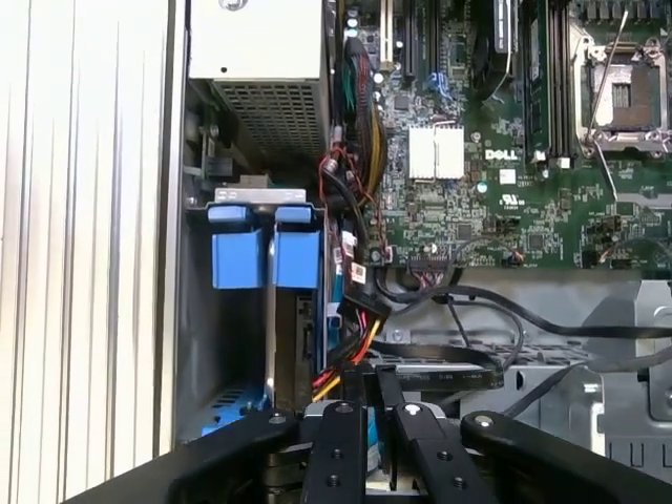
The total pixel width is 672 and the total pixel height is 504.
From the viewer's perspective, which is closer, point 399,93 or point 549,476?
point 549,476

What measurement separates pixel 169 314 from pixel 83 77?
29.2 cm

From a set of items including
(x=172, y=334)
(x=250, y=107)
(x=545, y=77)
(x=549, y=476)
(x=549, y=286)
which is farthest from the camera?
(x=549, y=286)

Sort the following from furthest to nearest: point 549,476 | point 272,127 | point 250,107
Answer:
1. point 272,127
2. point 250,107
3. point 549,476

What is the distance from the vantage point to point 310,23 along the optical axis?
0.197 meters

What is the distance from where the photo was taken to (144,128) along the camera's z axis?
1.183 ft

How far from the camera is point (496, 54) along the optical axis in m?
0.274

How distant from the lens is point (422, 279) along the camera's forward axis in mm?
328

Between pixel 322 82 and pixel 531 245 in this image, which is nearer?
pixel 322 82

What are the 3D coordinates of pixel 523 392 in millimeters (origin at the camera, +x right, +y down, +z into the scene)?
(114, 82, 251)

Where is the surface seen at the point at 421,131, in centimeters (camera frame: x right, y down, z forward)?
(6.9, -10.1, 33.3)

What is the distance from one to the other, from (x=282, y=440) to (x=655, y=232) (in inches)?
14.42

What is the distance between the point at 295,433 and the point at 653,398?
0.836 feet

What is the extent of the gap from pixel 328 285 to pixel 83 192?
262mm

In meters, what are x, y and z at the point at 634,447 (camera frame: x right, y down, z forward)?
(0.181, 0.115, 0.249)

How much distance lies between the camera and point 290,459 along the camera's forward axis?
99 mm

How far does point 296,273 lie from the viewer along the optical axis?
0.655ft

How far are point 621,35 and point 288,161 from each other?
297 mm

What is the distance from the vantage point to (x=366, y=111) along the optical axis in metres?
0.270

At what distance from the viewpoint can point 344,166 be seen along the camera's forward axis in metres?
0.284

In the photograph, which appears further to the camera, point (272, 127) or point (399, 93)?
point (399, 93)

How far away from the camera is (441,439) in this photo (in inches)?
3.71

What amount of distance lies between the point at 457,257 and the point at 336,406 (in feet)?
0.800
